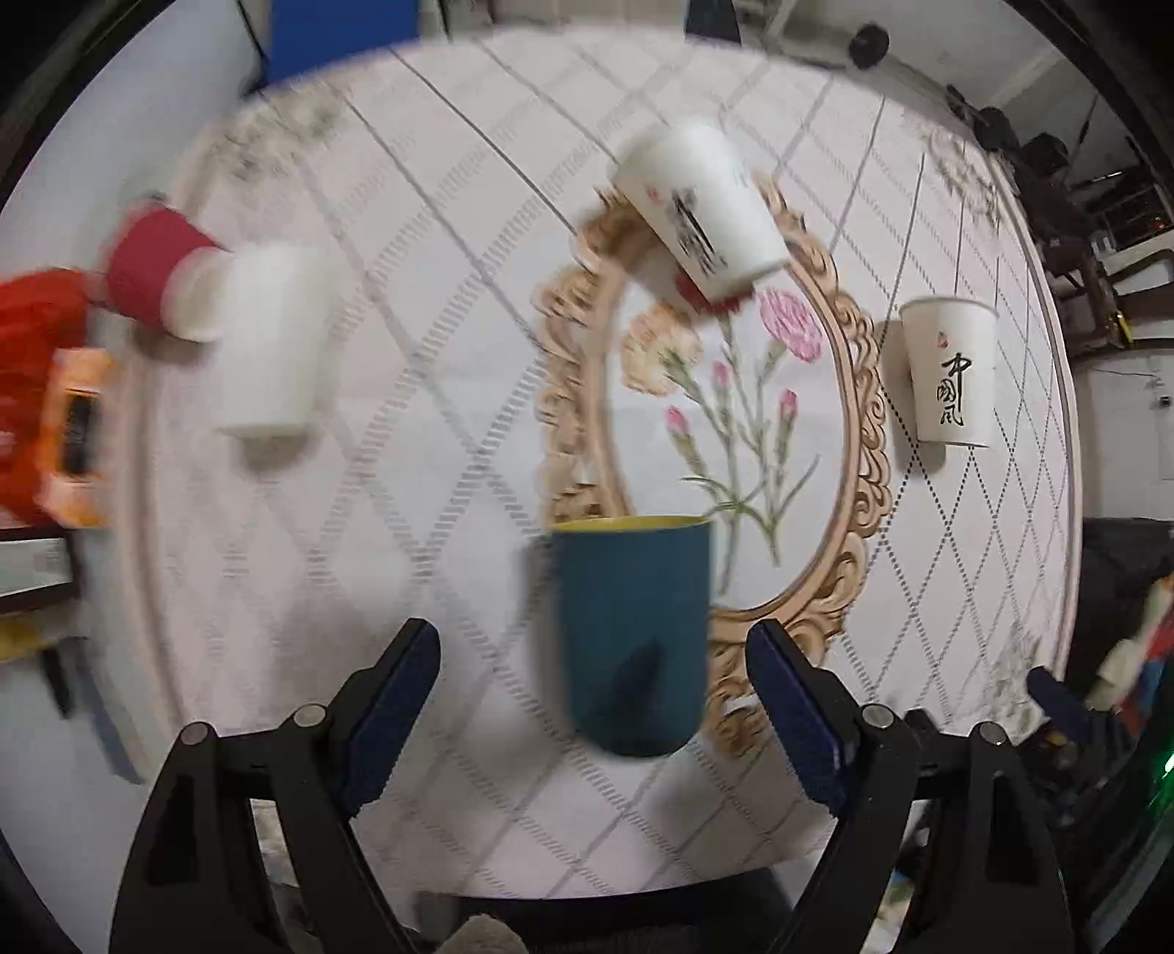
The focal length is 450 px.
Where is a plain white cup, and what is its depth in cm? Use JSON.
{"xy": [682, 173], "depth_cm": 19.3}
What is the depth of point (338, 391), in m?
0.248
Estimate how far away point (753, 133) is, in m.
0.268
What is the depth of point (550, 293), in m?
0.257
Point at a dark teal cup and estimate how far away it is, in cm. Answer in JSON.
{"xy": [633, 577], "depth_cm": 18.5}
